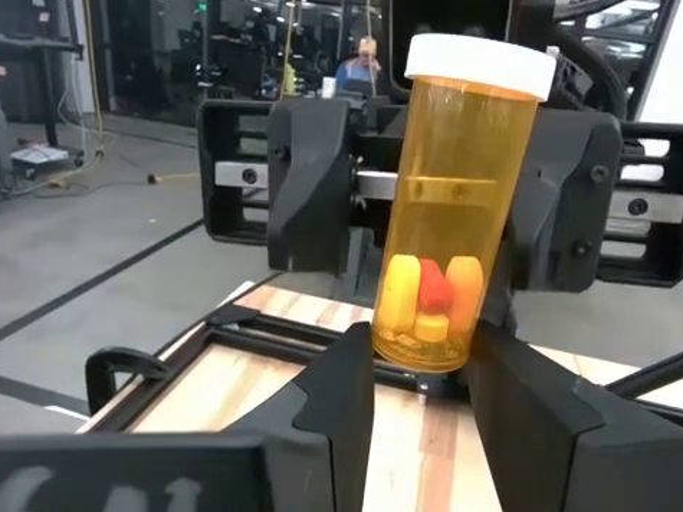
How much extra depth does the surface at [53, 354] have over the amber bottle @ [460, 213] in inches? approx. 80.1 inches
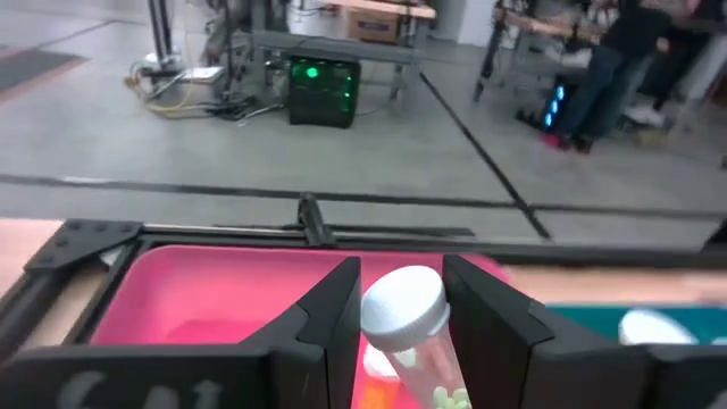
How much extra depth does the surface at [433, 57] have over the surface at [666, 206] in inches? approx. 98.3 inches
